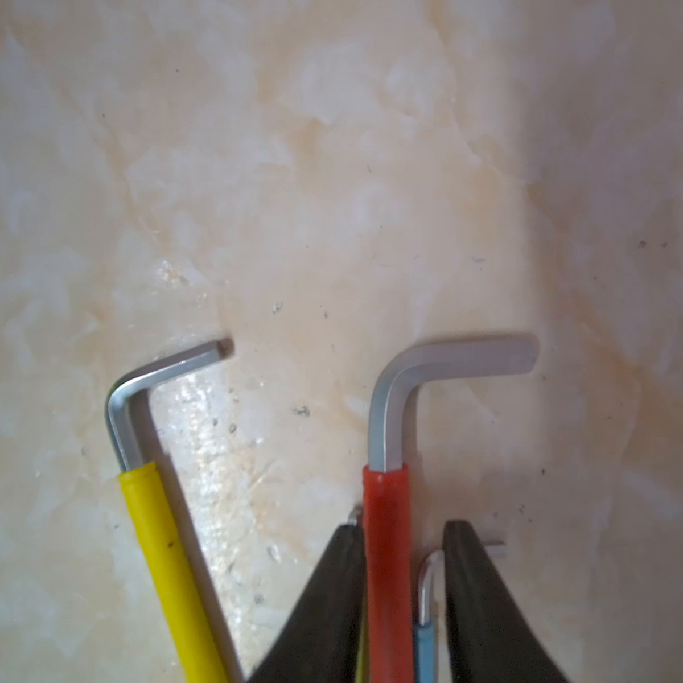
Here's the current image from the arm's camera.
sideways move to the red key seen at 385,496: Left by 4 mm
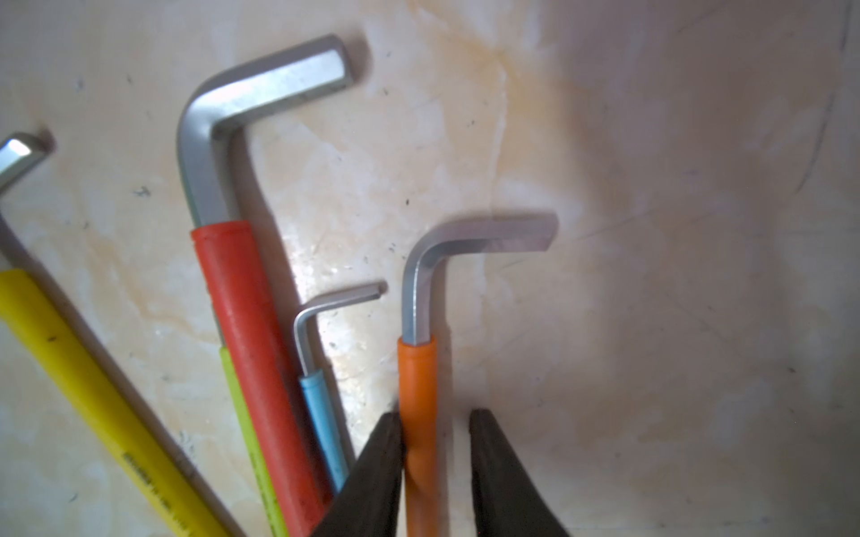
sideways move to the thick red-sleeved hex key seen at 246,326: Left by 52 mm
